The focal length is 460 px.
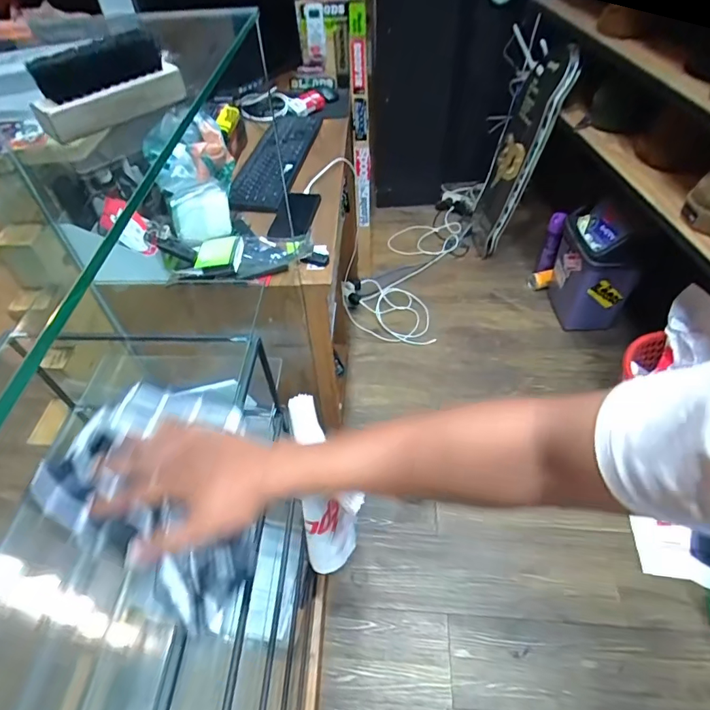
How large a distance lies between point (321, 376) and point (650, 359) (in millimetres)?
968

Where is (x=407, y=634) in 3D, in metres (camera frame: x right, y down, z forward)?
(0.125, 0.674, 1.132)

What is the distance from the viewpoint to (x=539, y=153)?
5.217 feet

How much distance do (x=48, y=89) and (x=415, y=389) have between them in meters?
1.394

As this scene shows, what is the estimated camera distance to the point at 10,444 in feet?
4.624

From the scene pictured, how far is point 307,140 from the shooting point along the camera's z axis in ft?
3.882

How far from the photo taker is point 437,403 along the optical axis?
1570 mm

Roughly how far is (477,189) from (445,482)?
2250 millimetres

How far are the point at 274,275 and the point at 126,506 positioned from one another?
1.642 feet

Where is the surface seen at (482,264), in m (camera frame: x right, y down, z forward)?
(0.545, -0.392, 1.976)

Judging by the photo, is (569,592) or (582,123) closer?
(569,592)

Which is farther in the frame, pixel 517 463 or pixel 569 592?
pixel 569 592

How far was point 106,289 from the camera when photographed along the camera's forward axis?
824 millimetres

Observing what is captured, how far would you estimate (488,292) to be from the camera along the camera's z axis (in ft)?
6.167

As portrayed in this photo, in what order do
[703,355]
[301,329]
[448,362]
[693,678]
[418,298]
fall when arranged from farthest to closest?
1. [418,298]
2. [448,362]
3. [703,355]
4. [693,678]
5. [301,329]

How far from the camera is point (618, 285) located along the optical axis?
1532 mm

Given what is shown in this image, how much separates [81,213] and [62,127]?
0.568 meters

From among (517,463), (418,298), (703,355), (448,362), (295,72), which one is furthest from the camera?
(418,298)

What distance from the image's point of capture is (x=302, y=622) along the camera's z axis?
101.6 cm

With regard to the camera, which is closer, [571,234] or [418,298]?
[571,234]

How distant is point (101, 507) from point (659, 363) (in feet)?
4.550

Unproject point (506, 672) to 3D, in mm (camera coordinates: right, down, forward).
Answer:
(343, 722, 1077)

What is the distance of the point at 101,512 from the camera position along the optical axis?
1.369 ft
